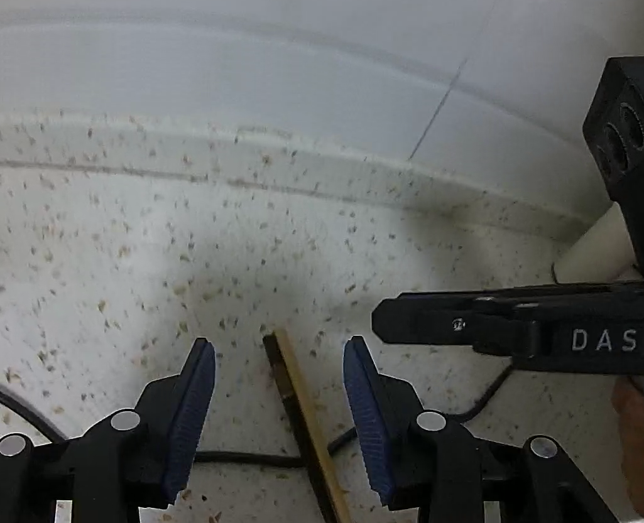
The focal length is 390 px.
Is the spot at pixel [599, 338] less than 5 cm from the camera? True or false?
False.
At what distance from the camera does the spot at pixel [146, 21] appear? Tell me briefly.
From the lens, the spot at pixel [146, 21] is about 19.8 cm away.
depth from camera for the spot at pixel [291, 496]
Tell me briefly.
The spot at pixel [291, 496] is at a depth of 18.8 cm.
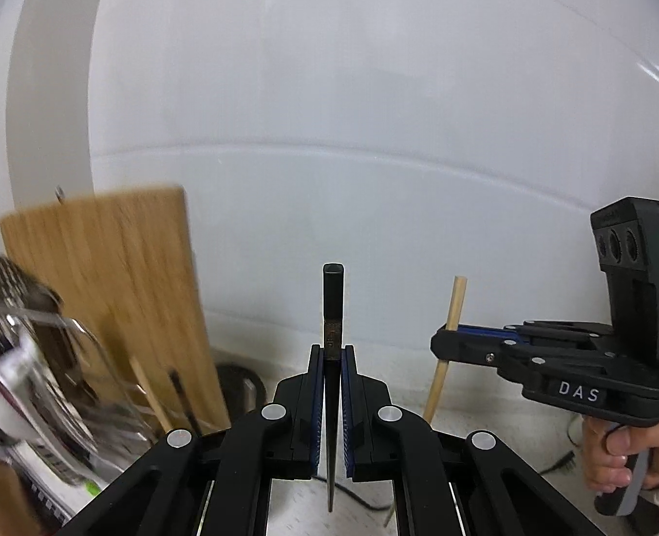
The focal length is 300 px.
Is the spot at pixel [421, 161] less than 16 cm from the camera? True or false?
False.
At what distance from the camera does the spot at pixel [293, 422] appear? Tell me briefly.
From the lens, the spot at pixel [293, 422] is about 7.7 cm away.
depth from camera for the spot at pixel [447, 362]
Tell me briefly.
The spot at pixel [447, 362] is at a depth of 17.2 cm.
